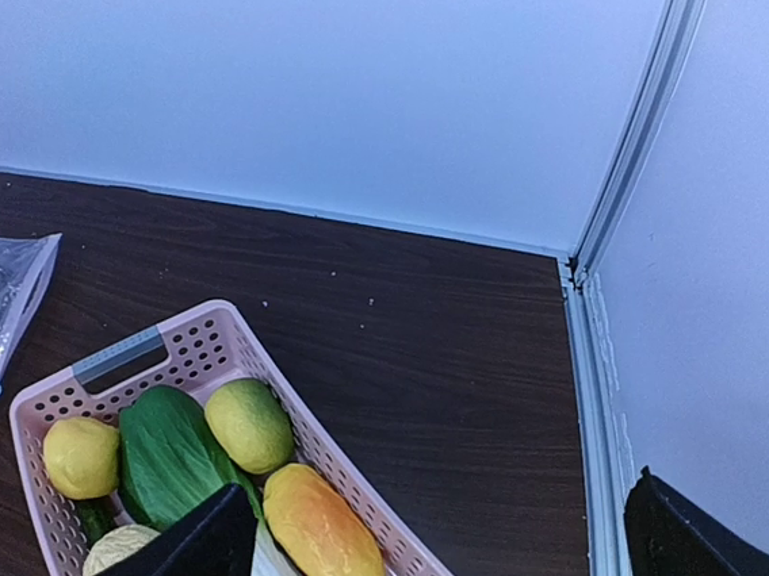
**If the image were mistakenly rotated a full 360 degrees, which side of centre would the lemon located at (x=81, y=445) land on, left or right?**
Left

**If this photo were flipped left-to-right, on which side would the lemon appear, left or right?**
Right

